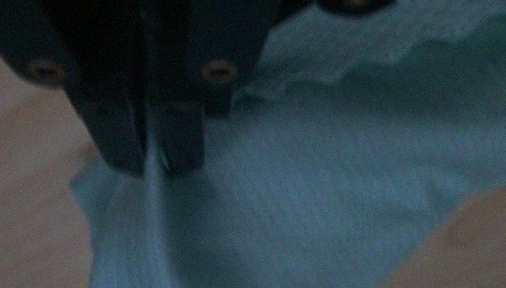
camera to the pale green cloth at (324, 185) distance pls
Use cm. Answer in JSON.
{"value_cm": 11.4}
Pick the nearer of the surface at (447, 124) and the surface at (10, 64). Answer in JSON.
{"value": "surface at (10, 64)"}
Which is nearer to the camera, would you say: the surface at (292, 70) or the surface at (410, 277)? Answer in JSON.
{"value": "surface at (292, 70)"}
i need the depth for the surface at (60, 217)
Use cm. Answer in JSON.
{"value_cm": 14.1}
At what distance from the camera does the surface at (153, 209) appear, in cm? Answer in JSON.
{"value_cm": 9.9}
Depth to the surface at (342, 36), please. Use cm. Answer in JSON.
{"value_cm": 10.2}
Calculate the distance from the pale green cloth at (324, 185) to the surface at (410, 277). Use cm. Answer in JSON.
{"value_cm": 6.3}
